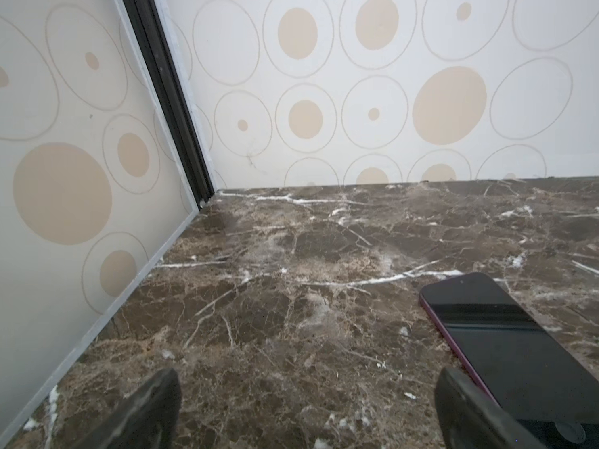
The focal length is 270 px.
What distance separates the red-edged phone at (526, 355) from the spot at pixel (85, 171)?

Best guess: 0.466 metres.

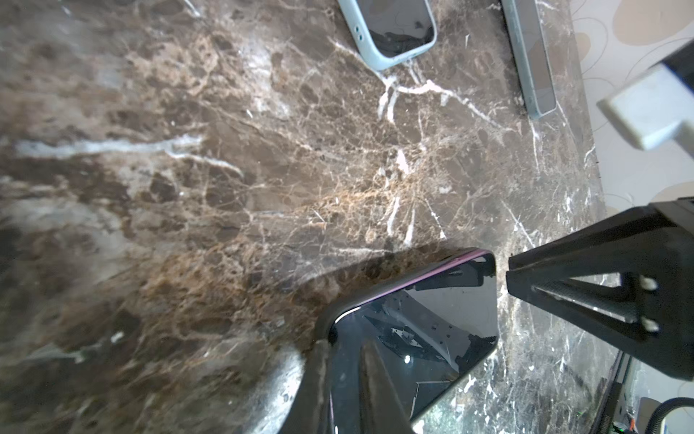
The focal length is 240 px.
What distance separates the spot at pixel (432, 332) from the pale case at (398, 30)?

Best guess: 0.172 metres.

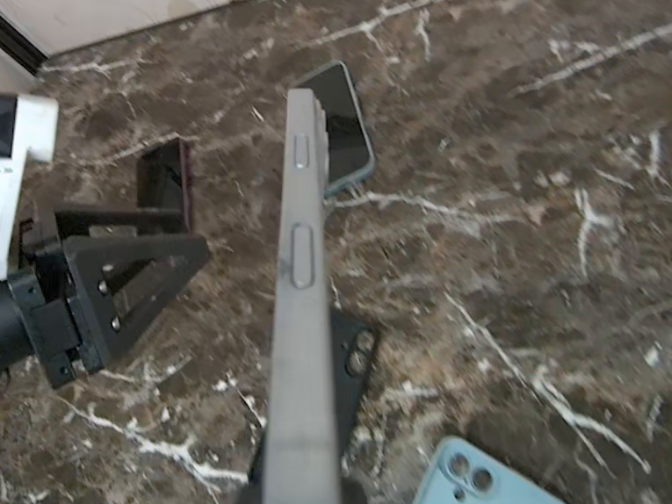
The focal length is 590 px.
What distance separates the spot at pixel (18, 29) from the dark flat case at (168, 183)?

Best guess: 0.501 metres.

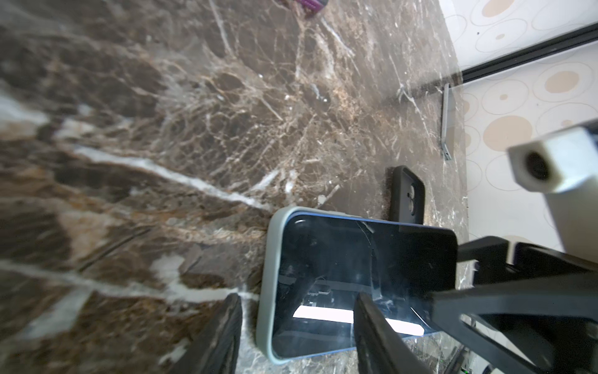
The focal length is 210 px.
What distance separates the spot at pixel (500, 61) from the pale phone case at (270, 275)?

Best guess: 0.937 metres.

